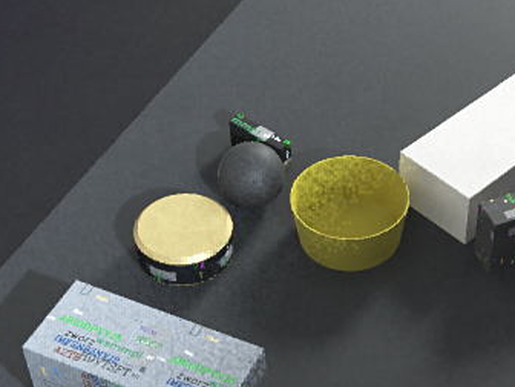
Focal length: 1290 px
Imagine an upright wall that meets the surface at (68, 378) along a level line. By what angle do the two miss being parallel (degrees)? 0°
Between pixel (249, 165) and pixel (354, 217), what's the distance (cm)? 10.8 centimeters
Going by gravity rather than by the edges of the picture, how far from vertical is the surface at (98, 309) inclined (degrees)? 90°
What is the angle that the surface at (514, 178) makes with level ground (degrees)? 90°
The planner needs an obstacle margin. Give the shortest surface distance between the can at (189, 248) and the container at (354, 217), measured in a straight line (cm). 5.4 centimeters
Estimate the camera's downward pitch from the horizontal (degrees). 44°
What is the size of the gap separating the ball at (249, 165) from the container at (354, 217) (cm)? 1.8 centimeters
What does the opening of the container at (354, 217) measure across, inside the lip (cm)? 10.1 centimeters
